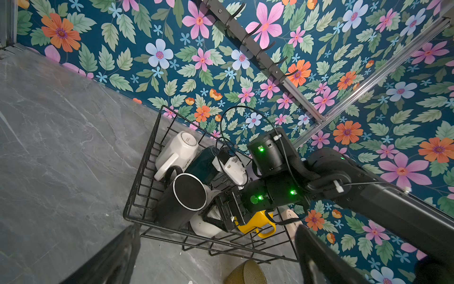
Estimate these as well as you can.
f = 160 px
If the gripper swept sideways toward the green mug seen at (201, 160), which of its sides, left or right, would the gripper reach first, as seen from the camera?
Right
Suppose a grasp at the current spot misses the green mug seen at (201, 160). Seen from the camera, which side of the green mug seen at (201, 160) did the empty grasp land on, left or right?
Right
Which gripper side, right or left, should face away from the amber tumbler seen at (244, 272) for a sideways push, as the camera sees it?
Left
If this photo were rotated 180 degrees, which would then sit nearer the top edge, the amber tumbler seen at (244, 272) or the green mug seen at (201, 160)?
The amber tumbler
